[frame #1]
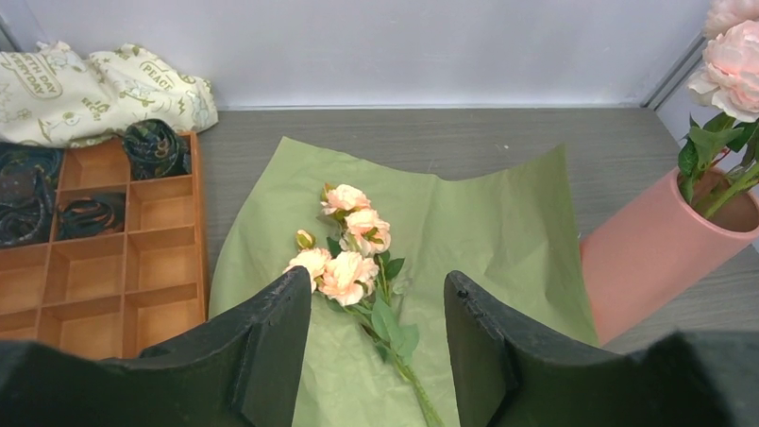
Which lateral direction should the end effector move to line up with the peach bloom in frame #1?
right

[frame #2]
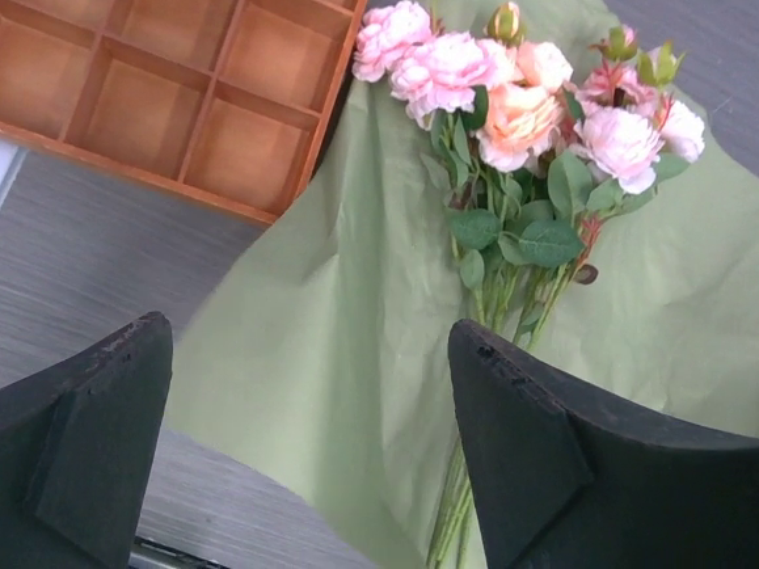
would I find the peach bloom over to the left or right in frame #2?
right

